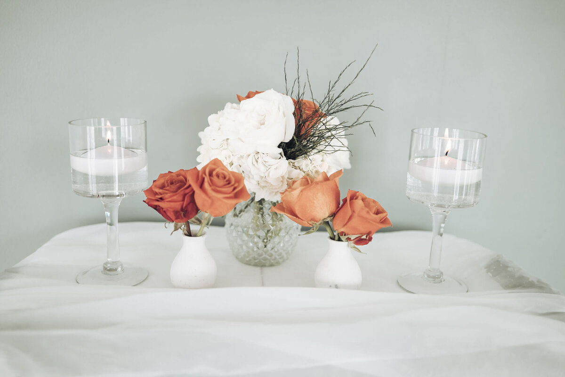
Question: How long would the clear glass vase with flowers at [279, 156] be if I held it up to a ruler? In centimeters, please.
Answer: approx. 24.4 centimeters

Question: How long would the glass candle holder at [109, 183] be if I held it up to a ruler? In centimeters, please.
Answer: approx. 18.2 centimeters

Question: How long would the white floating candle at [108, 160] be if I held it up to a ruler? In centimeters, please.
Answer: approx. 8.2 centimeters

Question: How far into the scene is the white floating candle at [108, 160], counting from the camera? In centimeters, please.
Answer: approx. 61.0 centimeters

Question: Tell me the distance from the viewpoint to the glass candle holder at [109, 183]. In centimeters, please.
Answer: approx. 61.8 centimeters

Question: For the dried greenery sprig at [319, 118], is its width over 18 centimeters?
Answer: no

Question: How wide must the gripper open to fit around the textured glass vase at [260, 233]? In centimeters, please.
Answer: approx. 8.8 centimeters

